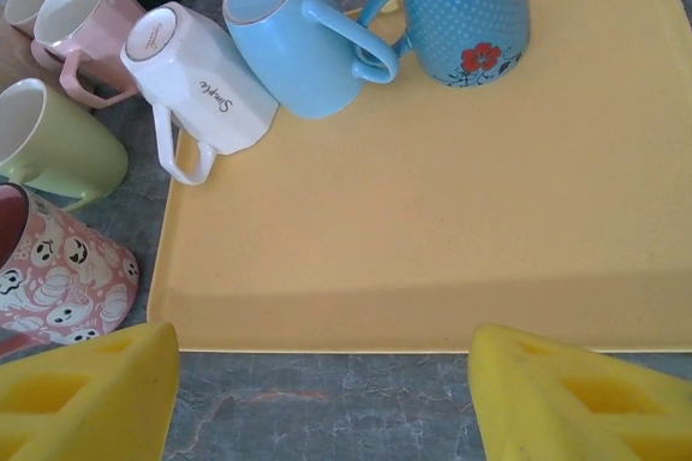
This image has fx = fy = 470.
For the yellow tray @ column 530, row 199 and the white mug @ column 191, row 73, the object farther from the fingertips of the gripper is the white mug.
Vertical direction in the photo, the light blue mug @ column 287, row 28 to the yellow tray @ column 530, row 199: down.
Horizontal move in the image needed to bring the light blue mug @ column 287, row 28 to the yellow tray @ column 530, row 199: right.
